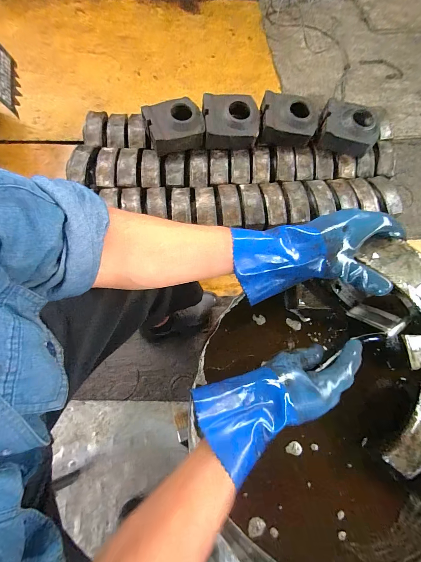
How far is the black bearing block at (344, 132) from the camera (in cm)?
89.7
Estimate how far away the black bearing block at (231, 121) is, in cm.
89.3
